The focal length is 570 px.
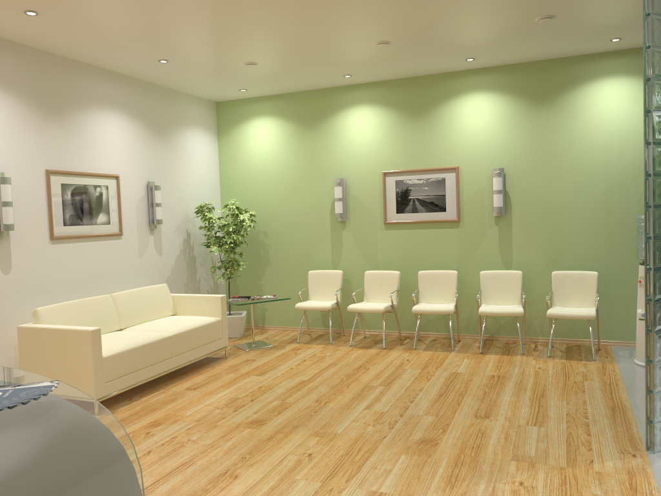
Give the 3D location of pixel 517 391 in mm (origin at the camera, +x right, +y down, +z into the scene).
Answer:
(1664, 1273, 5098)

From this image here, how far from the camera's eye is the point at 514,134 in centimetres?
689

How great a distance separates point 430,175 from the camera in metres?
7.31

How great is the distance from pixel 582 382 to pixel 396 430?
2083mm

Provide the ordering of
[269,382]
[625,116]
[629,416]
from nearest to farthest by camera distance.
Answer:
[629,416] < [269,382] < [625,116]

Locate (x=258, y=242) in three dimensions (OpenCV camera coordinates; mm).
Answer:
(-1047, -80, 8325)

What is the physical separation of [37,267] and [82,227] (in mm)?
692

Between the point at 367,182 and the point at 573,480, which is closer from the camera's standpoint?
the point at 573,480

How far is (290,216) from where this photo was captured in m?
8.10

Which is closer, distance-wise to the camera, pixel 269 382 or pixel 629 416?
pixel 629 416

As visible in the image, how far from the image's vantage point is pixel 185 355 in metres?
5.98

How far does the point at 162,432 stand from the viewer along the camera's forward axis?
174 inches

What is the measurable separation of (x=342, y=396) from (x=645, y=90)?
3.35 metres

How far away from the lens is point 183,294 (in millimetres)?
6844

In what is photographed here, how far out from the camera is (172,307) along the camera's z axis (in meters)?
6.80

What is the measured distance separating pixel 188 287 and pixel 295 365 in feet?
7.47

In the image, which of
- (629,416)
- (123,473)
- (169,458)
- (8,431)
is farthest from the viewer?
(629,416)

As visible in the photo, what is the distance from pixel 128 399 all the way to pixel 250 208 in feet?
12.2

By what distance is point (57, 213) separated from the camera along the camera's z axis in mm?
5775

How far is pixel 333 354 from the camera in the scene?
21.9ft

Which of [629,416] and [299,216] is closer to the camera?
[629,416]

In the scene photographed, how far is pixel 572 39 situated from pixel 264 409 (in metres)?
4.80

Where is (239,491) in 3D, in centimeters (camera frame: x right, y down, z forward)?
(-54, 145, 341)
